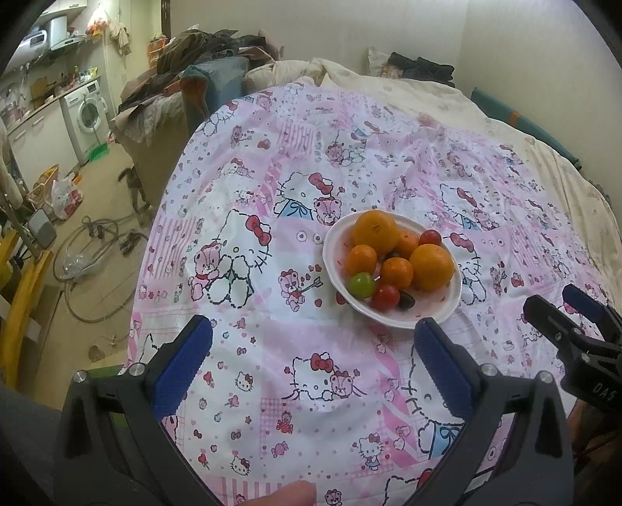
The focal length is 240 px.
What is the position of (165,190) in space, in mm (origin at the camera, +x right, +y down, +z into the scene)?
(-239, -96, 328)

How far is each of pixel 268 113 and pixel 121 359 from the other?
91.0 cm

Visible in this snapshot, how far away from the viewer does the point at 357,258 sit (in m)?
0.28

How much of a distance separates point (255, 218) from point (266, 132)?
0.860 ft

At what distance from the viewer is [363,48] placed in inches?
44.70

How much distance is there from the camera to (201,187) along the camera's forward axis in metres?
0.37

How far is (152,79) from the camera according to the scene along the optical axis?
0.55 m

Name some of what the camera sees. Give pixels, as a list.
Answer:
- washer (89,113)

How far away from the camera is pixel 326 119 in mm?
550

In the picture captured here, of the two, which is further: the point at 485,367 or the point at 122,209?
the point at 122,209

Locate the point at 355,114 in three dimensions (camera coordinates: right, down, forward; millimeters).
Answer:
(125, -394, 611)

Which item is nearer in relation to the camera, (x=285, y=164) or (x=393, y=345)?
(x=393, y=345)

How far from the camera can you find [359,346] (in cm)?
23.8

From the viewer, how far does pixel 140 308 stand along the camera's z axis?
0.26 meters

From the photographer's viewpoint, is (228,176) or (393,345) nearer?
(393,345)

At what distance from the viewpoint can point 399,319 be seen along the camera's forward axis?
0.25 meters

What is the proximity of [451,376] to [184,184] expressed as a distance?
0.42 meters

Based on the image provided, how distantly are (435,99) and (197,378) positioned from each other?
141.9cm
